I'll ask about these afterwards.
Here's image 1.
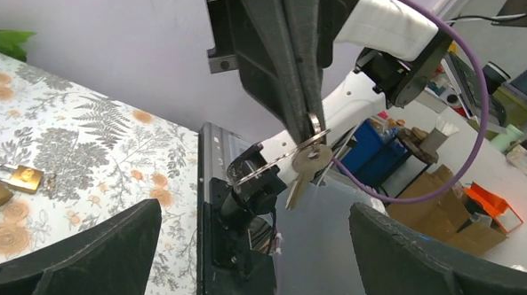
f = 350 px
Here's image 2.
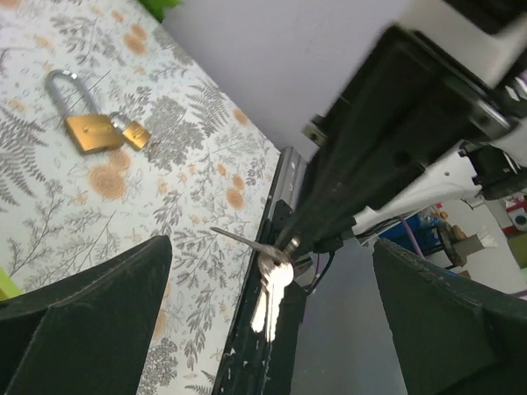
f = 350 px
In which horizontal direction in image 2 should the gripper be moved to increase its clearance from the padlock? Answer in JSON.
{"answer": "right"}
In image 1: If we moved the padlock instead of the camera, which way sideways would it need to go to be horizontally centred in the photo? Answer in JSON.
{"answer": "right"}
